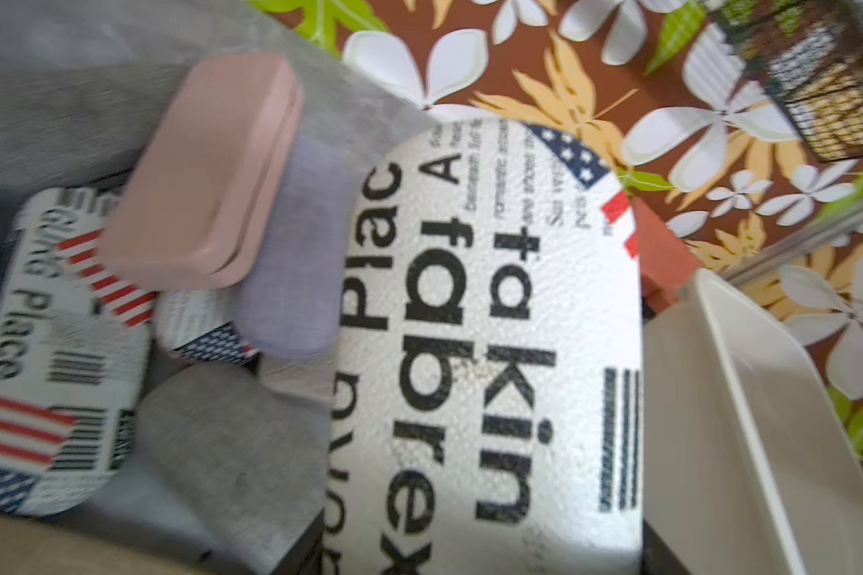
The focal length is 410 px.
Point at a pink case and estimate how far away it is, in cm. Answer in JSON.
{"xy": [185, 231], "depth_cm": 20.9}
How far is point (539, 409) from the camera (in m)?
0.070
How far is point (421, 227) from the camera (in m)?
0.076
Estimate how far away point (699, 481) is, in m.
0.287
